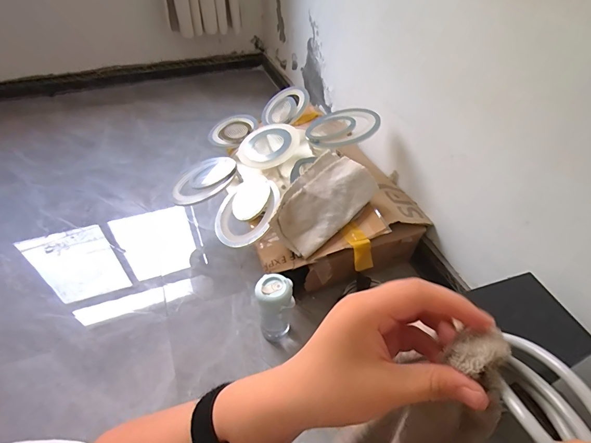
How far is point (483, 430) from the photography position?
21.6cm

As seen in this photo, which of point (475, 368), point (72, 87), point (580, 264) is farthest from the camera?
point (72, 87)

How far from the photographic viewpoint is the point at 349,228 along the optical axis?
2.972 ft

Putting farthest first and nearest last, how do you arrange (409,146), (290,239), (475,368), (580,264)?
(409,146)
(290,239)
(580,264)
(475,368)

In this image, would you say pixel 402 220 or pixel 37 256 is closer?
pixel 402 220

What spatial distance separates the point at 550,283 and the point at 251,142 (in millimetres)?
844

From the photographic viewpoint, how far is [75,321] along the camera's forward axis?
943 millimetres

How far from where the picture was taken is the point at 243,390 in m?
0.233

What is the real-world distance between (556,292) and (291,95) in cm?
93.2

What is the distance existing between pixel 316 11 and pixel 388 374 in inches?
57.21

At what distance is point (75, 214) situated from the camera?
116.5 cm

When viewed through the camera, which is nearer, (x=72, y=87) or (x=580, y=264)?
(x=580, y=264)

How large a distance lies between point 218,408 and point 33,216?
1.279 m

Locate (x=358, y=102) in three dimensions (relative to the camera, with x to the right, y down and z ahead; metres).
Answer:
(0.230, -0.432, 1.251)

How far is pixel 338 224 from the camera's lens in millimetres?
898

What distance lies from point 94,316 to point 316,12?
2431 millimetres

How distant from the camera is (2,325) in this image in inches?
35.33

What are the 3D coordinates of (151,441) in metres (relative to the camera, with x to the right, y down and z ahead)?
(-0.111, 0.168, 0.264)

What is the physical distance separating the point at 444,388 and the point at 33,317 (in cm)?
107.6

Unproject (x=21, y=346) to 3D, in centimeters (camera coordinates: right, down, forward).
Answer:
(-67.9, 31.0, 85.1)

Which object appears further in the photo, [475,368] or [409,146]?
[409,146]

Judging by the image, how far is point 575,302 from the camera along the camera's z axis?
2.289ft

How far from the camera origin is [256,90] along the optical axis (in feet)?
6.730
